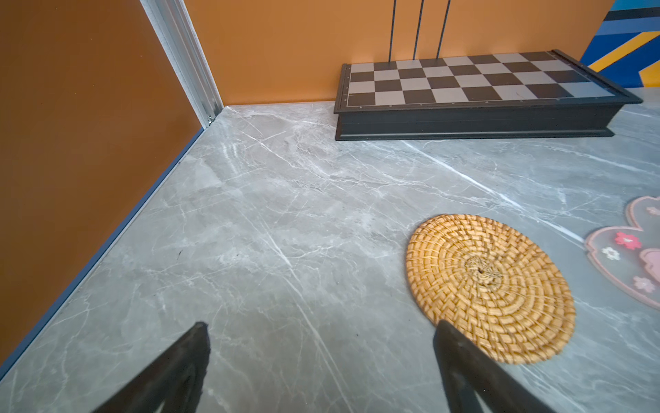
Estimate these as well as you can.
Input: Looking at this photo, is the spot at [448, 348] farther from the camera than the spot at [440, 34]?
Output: no
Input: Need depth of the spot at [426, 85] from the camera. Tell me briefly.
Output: 0.309 m from the camera.
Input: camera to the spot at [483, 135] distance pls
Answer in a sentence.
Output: It's roughly 0.283 m from the lens.
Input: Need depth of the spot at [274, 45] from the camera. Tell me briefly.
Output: Estimated at 0.387 m.
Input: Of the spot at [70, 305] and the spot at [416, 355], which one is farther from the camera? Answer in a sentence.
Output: The more distant is the spot at [70, 305].
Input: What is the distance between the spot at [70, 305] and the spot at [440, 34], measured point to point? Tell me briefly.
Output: About 0.529 m.
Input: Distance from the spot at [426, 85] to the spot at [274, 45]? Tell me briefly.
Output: Straight line: 0.252 m.
